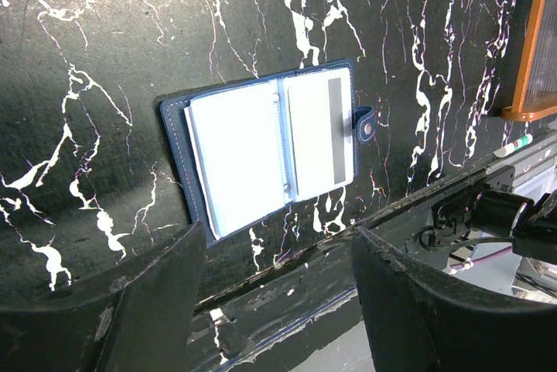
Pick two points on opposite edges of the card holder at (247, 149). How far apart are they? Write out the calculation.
Real size ≈ 10.0 cm
Edge pixels: (258, 79), (293, 202)
Size in pixels = √((293 − 258)² + (202 − 79)²) = 128 px
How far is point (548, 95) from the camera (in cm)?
47.6
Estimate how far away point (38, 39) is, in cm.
15.9
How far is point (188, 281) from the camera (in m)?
0.12
